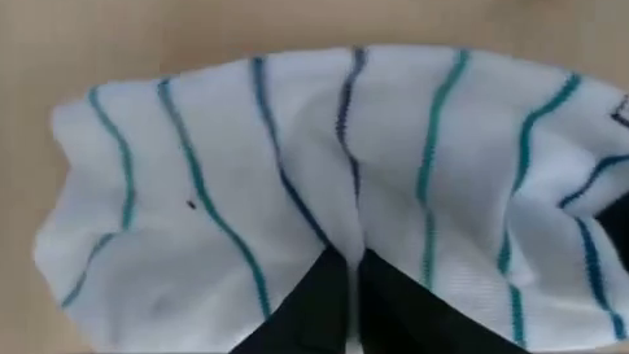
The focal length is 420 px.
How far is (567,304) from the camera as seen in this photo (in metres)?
0.101

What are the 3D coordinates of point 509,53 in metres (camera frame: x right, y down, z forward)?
(0.042, -0.027, 0.093)

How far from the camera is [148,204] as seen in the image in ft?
0.377

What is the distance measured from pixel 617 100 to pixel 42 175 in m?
0.147

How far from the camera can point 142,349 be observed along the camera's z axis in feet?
0.383

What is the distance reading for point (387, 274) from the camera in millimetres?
88

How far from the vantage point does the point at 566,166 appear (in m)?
0.097

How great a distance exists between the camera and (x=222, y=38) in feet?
0.332

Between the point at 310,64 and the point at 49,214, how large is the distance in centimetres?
8.5

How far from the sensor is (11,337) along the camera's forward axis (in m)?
0.135

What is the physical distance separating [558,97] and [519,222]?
0.098 feet

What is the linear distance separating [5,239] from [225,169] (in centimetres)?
7.7

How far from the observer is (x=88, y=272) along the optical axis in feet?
0.393

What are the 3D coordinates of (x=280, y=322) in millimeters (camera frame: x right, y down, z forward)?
(-5, 23, 66)

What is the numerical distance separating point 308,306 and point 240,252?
45 mm

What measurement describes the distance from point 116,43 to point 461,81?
0.276 feet

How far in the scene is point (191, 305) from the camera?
114mm

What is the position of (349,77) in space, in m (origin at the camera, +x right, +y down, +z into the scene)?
(0.008, -0.023, 0.099)
